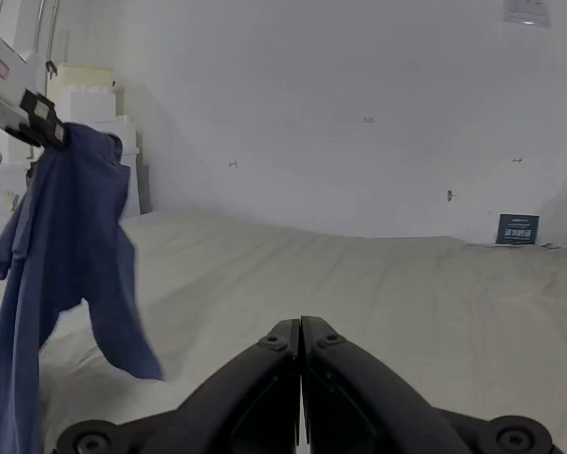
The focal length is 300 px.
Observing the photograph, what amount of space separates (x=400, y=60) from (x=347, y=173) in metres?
0.508

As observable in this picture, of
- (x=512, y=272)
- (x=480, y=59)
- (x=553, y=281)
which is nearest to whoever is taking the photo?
(x=553, y=281)

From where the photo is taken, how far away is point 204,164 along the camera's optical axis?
147.6cm

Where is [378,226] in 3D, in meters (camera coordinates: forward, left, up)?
(1.187, -0.390, -0.002)

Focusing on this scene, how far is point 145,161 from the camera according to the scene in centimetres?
166.5

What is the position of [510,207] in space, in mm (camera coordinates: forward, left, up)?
(941, -882, 52)

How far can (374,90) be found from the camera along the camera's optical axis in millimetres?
1047

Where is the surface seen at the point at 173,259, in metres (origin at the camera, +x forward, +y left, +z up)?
(0.932, 0.358, -0.109)

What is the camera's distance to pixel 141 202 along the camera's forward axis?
174.3 centimetres

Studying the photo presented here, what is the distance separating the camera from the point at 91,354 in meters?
0.479

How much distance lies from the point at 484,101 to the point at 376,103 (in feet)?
1.418

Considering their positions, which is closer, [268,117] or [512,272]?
[512,272]

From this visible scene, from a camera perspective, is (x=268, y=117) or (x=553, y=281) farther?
(x=268, y=117)

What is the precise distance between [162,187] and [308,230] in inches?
35.92

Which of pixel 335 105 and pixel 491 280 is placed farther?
pixel 335 105

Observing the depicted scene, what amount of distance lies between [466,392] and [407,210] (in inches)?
33.18

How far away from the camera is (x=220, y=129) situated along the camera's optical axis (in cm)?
138.0

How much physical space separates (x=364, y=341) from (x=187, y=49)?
5.087 feet

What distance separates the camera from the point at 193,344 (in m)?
0.544

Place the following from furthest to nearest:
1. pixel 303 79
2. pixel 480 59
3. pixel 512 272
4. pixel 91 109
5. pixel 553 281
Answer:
pixel 91 109
pixel 303 79
pixel 480 59
pixel 512 272
pixel 553 281

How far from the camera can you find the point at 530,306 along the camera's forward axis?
1.769 ft

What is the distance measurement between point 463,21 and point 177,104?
1431 millimetres

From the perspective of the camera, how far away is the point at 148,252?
97.3 centimetres
